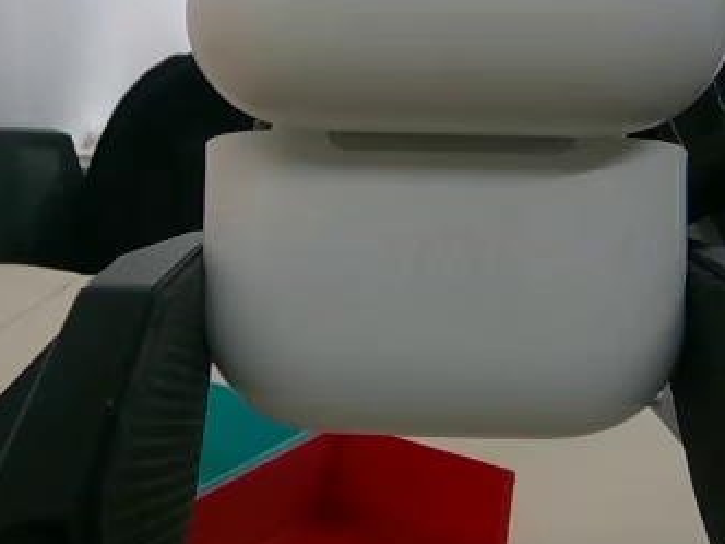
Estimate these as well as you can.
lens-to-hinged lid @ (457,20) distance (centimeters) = 7
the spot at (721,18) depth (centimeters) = 8
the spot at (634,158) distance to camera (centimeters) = 8
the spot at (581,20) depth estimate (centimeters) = 7
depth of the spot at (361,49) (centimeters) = 8
